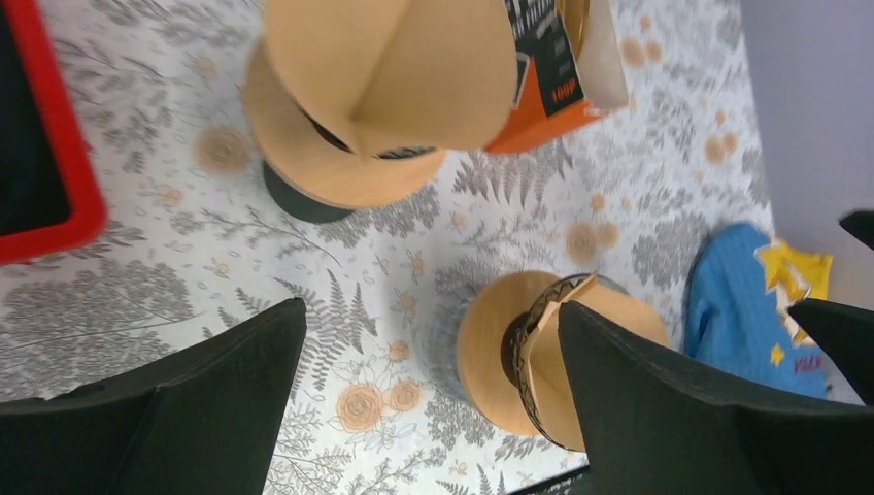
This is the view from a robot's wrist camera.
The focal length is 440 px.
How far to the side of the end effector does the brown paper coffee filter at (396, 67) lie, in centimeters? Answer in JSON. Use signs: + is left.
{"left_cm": 2.1}
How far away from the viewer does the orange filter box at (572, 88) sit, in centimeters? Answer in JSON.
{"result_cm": 33.9}
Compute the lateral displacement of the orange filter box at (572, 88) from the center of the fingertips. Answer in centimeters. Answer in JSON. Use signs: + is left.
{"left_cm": -10.4}
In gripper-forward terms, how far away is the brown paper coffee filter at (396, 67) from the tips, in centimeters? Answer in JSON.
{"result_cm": 14.5}
